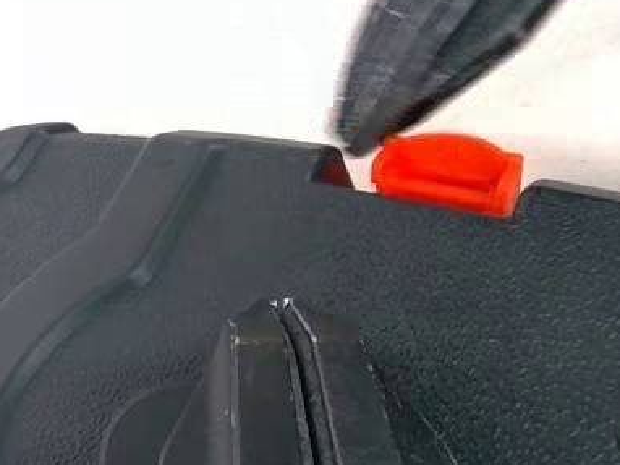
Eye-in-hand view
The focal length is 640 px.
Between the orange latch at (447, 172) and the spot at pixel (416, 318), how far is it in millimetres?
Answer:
It comes to 30 millimetres.
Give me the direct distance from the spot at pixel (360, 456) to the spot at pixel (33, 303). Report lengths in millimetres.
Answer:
About 84 millimetres, straight-line.
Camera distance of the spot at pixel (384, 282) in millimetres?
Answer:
Roughly 112 millimetres from the viewpoint.
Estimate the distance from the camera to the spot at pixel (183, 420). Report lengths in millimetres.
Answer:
Looks like 68 millimetres.
